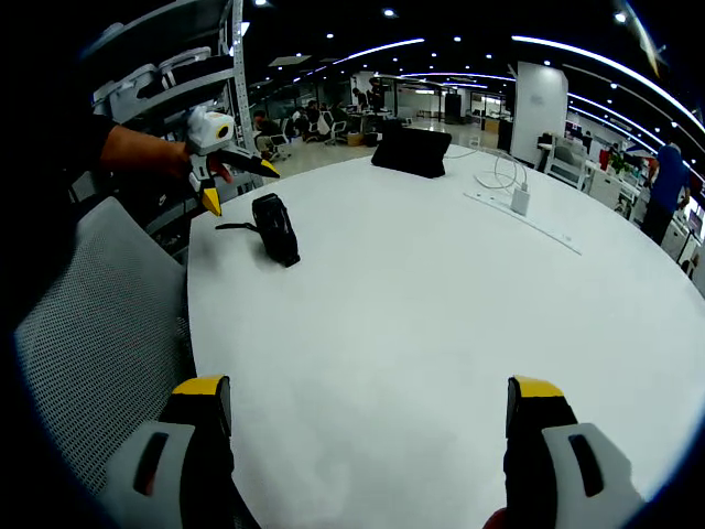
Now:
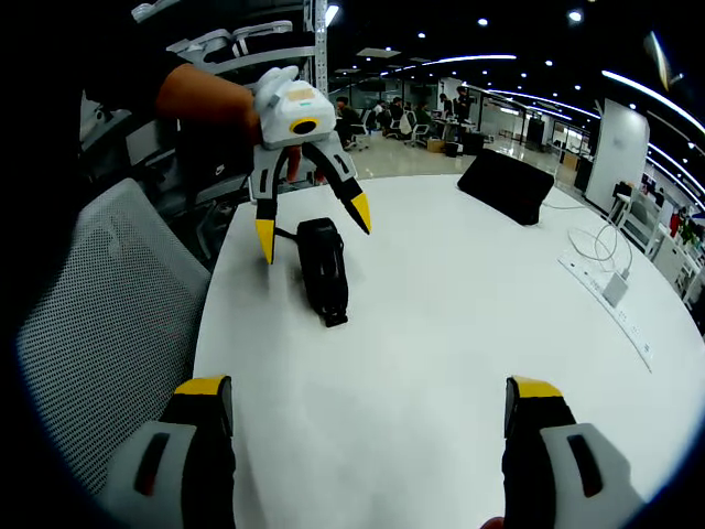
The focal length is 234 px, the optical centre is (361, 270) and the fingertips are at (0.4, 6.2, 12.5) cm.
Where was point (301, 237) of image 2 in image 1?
[254, 210]
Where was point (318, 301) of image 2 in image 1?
[277, 255]
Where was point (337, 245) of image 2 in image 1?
[282, 206]
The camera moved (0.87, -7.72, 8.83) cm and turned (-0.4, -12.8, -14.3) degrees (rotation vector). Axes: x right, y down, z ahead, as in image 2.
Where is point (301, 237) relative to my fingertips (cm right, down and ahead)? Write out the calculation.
Match in image 1: (254, 210)
Lens distortion: too large to triangulate
Estimated depth ≈ 23.1 cm
Right of the camera ≈ -6.1 cm
Down from the camera ≈ -3.4 cm
From the fingertips = (right, down, depth) - fingertips = (-6.1, -3.4, 23.1) - (0.4, 6.2, 12.5) = (-6.5, -9.6, 10.6) cm
If I closed now, would that point be between the fingertips? no
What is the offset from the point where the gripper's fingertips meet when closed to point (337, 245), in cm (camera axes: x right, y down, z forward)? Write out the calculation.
Match in image 1: (282, 206)
Lens distortion: too large to triangulate
Estimated depth ≈ 23.2 cm
Right of the camera = (x - centre x) × depth / focal length = (337 - 361) × 23.2 / 234 = -2.4 cm
Down from the camera = (y - centre y) × depth / focal length = (245 - 270) × 23.2 / 234 = -2.5 cm
From the fingertips = (right, down, depth) - fingertips = (-2.4, -2.5, 23.2) - (0.4, 6.2, 12.5) = (-2.8, -8.7, 10.7) cm
If I closed now, would that point be between the fingertips? no
